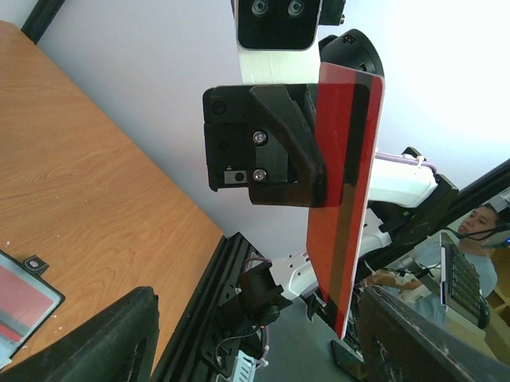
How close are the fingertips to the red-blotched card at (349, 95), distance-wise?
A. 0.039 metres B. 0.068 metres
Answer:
B. 0.068 metres
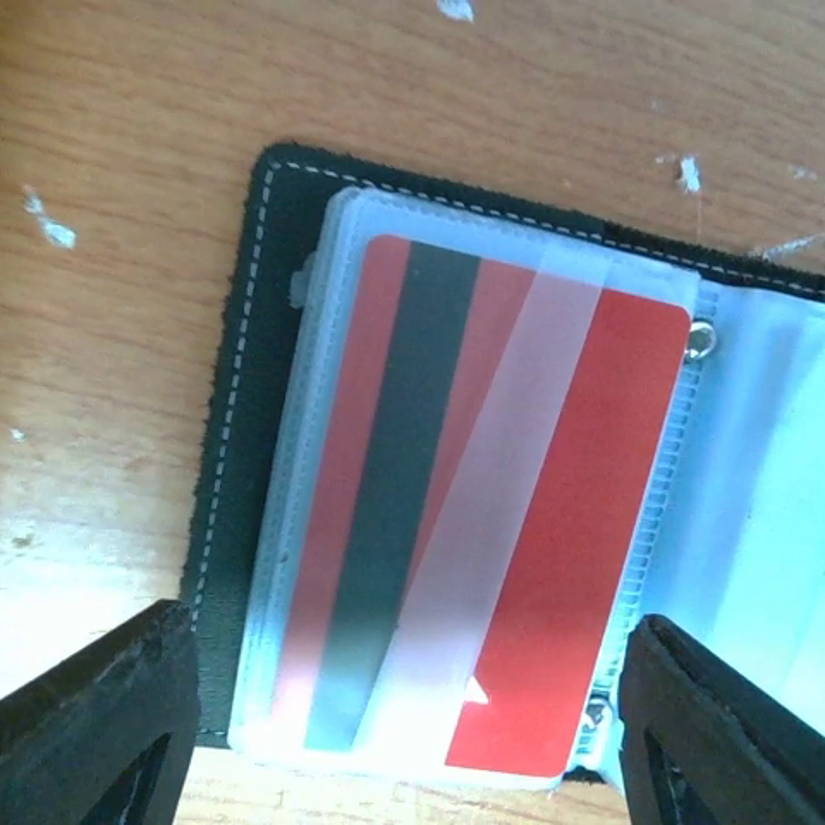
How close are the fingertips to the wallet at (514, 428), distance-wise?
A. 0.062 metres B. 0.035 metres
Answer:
B. 0.035 metres
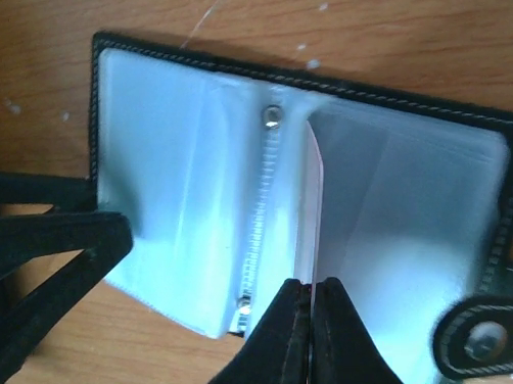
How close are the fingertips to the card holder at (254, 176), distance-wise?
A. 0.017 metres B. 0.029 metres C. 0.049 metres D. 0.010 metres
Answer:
C. 0.049 metres
